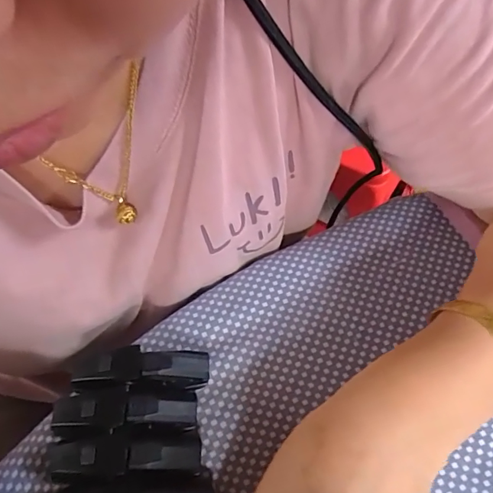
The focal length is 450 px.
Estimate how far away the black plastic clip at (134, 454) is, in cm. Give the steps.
Edges: (46, 462), (201, 449)
True size ≈ 7.7 cm
Size in the image = √((201 - 46)² + (462 - 449)²) = 156 px
Distance = focal length × true size / size in the image = 450 × 7.7 / 156 = 22.2 cm
